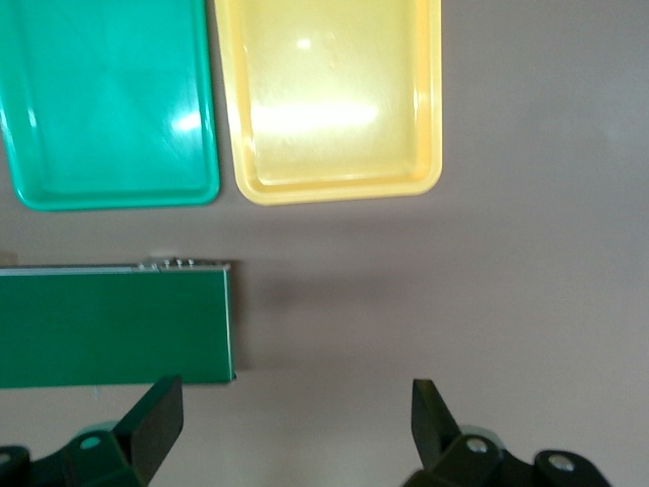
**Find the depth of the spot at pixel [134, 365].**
~0.488 metres

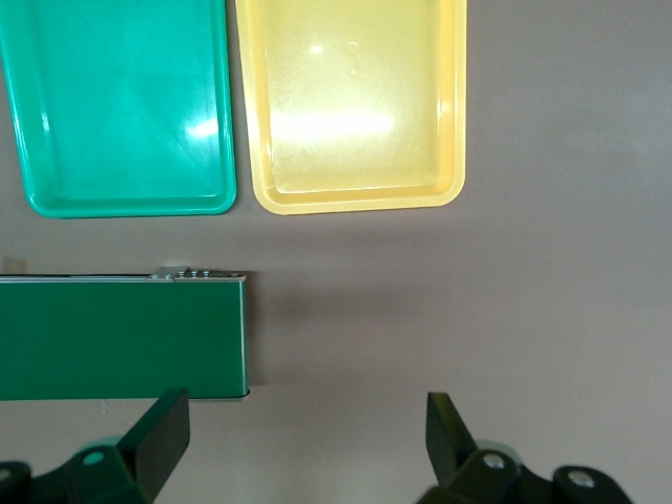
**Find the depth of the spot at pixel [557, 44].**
~0.509 metres

